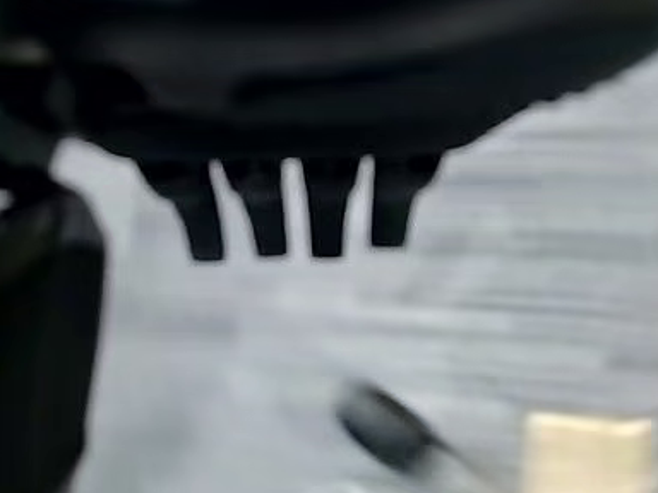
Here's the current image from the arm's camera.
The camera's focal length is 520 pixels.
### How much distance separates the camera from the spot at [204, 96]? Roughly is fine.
Depth: 69mm.

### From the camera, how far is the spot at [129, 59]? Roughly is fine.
About 62mm from the camera.

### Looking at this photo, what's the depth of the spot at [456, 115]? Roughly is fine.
About 76mm.

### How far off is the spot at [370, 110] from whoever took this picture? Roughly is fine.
Maybe 76mm.

